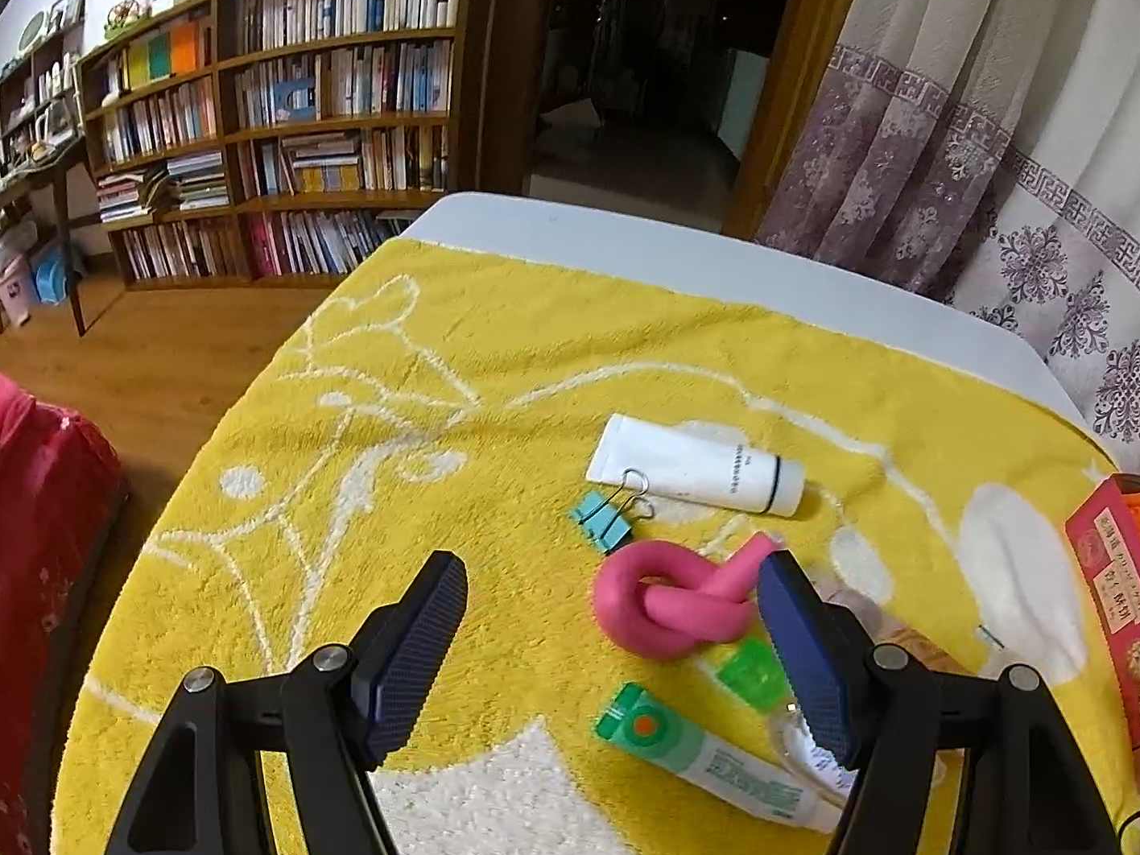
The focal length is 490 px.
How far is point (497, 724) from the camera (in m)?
0.145
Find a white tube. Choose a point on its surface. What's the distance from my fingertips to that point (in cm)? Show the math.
Where the fingertips would meet: at (611, 554), depth: about 13.1 cm
White tube: at (682, 464), depth: about 22.9 cm
Ahead = object depth - fingertip depth = 22.9 - 13.1 = 9.8 cm
Right of the fingertips: about 3.3 cm
Down from the fingertips: about -1.7 cm
Total distance = sqrt(ahead^2 + right^2 + down^2) = sqrt(9.8^2 + 3.3^2 + (-1.7)^2) = 10.5 cm
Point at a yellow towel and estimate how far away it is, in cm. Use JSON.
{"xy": [440, 406], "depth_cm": 24.5}
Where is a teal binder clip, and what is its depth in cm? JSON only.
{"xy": [596, 515], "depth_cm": 20.9}
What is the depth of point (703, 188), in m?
2.535
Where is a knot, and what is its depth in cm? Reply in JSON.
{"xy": [700, 603], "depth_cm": 16.7}
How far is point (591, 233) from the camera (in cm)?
43.6
